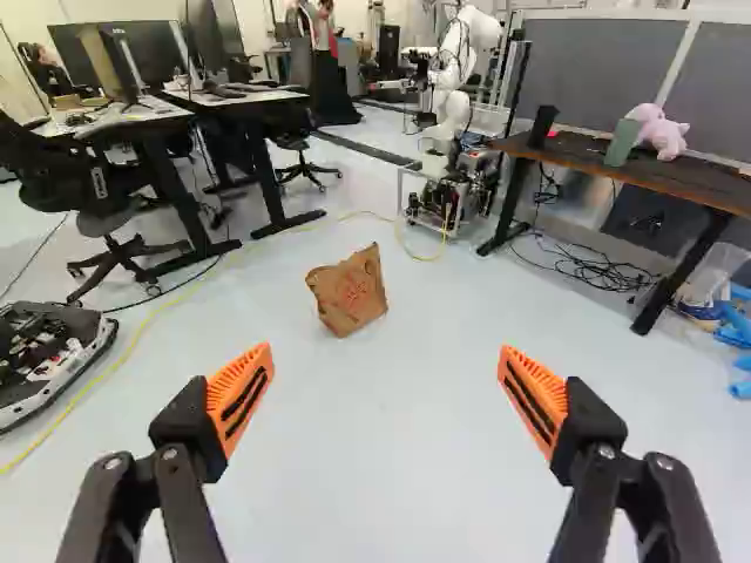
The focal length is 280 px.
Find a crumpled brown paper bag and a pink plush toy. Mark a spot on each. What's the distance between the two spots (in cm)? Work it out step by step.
Crumpled brown paper bag: pixel (351, 294), depth ≈ 125.6 cm
Pink plush toy: pixel (662, 131), depth ≈ 119.7 cm
Difference across the image ≈ 154.5 cm
Depth difference = 125.6 − 119.7 = 5.9 cm
Total distance = √(difference across the image² + depth difference²) = √(154.5² + 5.9²) = 154.6 cm
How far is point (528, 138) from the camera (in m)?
1.478
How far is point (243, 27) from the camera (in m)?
4.764
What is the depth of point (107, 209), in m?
1.290
